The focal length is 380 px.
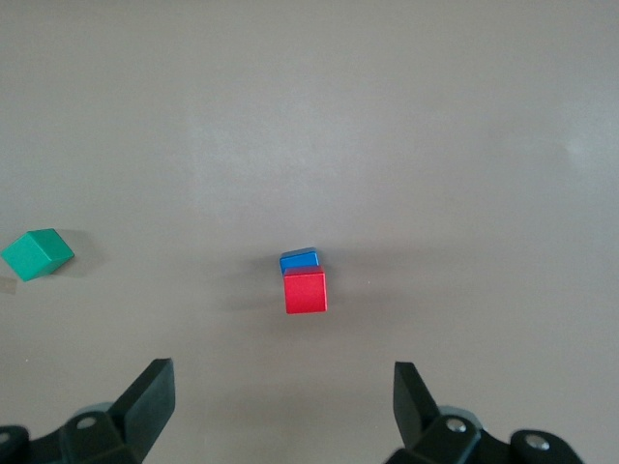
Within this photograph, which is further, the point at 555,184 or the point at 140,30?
the point at 555,184

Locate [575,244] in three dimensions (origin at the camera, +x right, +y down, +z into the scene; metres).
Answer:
(0.394, 0.016, 0.553)

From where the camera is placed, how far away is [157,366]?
0.139 meters

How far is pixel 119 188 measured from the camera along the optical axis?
527 millimetres

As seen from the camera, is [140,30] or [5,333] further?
[5,333]

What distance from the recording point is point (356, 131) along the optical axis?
528 mm

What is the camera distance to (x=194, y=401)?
1.843ft

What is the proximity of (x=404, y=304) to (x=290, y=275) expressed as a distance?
200 millimetres

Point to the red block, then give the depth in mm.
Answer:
[307, 291], 449 mm

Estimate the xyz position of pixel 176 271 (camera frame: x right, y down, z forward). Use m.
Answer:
(-0.196, 0.054, 0.541)

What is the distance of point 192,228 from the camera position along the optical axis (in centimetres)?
53.5

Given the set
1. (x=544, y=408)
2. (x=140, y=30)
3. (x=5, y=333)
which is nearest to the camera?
(x=140, y=30)

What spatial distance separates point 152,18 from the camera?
505mm

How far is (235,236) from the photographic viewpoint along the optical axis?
0.538 meters

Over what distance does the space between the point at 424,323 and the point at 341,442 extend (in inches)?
8.86

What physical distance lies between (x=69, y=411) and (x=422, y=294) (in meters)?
0.558

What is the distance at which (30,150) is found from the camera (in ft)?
1.699

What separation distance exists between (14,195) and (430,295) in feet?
2.019

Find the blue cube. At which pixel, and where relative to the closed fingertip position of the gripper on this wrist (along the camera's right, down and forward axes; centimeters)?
[299, 258], offset (-0.6, -2.7, 33.2)
